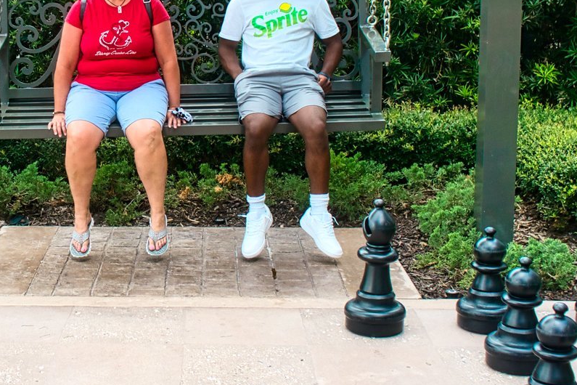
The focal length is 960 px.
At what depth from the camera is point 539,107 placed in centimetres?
764

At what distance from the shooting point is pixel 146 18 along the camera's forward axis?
4.78 m

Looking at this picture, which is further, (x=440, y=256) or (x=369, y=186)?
(x=369, y=186)

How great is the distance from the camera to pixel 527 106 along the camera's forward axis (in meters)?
7.57

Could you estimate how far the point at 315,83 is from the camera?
5.02m

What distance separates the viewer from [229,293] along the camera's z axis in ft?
14.2

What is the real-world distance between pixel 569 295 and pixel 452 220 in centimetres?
80

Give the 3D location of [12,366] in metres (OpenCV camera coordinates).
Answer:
(-0.99, 0.63, 3.38)

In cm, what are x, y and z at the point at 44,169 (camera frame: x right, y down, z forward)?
(-167, -15, 642)

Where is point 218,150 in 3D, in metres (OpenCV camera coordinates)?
(-0.48, -0.29, 6.54)

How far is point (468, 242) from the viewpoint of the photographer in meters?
4.84

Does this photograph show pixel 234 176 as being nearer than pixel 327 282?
No

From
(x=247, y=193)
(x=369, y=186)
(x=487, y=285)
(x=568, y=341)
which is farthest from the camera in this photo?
(x=369, y=186)

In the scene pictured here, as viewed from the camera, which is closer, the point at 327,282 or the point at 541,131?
the point at 327,282

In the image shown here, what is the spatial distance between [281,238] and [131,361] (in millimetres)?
1837

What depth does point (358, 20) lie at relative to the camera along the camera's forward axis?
220 inches

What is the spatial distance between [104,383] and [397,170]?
12.3ft

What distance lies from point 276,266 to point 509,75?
1455 millimetres

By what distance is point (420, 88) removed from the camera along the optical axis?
7570 mm

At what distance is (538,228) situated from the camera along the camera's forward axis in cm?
568

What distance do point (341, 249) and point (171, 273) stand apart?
2.97 ft

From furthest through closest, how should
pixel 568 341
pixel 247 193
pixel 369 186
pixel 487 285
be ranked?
pixel 369 186 > pixel 247 193 > pixel 487 285 > pixel 568 341

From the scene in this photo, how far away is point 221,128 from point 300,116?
1.29 ft
